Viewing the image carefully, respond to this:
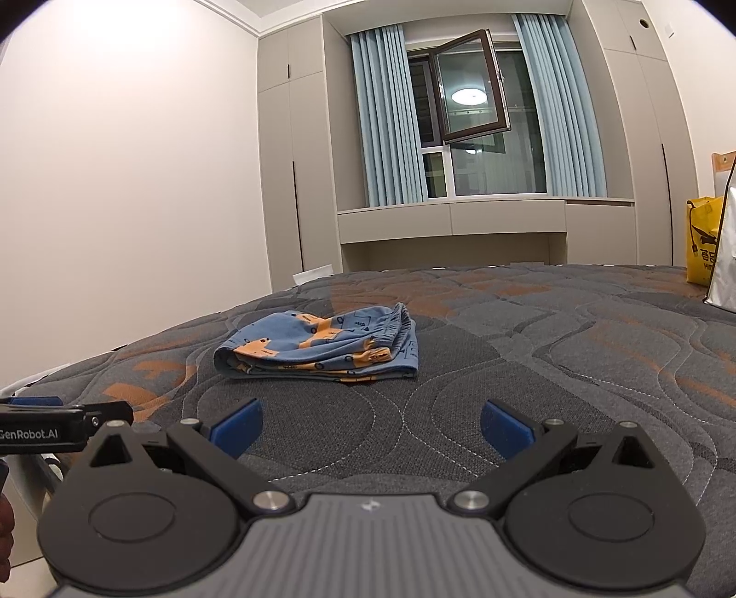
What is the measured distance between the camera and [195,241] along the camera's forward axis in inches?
65.10

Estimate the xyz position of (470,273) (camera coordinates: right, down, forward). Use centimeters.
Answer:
(35.8, -16.7, 119.2)

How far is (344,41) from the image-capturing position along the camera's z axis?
2.060m

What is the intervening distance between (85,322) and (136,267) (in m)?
0.371

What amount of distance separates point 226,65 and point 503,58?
7.197 ft

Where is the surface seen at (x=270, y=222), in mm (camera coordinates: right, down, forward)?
(-690, -656, 2172)

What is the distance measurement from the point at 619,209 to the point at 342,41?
235.6 cm

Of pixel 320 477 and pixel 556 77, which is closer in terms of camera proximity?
pixel 320 477

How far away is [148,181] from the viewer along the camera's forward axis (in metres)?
1.326

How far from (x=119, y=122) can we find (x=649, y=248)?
294.8cm

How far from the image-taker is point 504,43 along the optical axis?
1.871 metres

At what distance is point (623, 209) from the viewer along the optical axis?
149.4 cm

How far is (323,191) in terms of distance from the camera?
2016 millimetres

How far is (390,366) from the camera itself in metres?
0.344

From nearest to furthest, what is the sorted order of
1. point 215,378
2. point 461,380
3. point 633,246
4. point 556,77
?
point 461,380, point 215,378, point 633,246, point 556,77

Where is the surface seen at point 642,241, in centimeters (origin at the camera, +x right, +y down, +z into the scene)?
(159.5, -45.8, 149.0)

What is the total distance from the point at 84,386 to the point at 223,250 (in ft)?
5.424

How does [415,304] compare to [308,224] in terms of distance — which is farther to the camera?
[308,224]

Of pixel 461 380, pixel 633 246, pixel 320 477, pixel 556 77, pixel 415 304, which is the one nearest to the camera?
pixel 320 477

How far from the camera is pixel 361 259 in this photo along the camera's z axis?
2303mm

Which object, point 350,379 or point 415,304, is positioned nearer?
point 350,379

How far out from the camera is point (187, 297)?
1.623 meters

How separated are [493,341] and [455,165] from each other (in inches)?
94.36
